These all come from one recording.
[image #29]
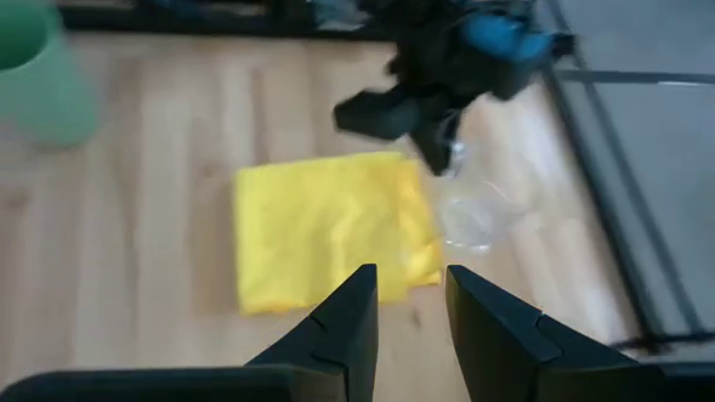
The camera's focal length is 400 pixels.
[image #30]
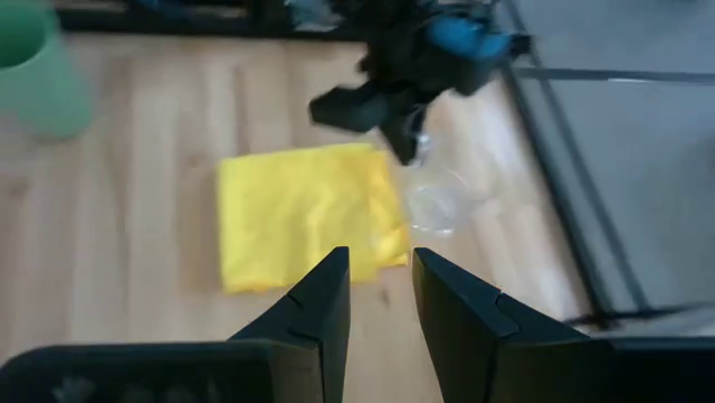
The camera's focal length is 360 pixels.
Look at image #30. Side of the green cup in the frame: left.
